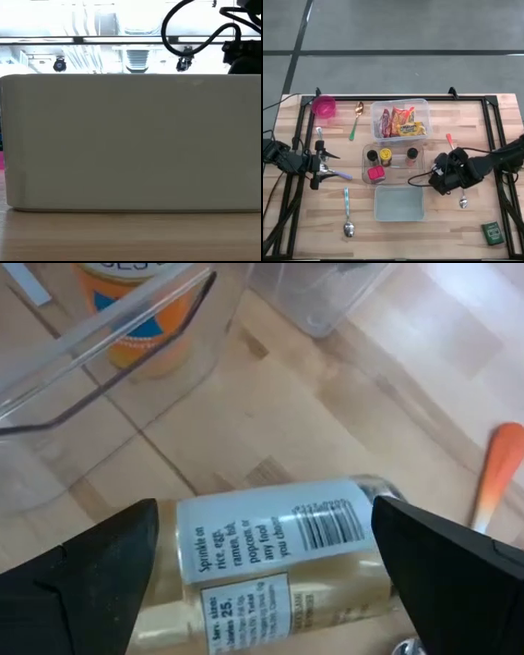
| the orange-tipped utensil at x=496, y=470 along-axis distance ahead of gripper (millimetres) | 98 |
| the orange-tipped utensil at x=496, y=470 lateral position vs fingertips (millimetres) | right by 141 |
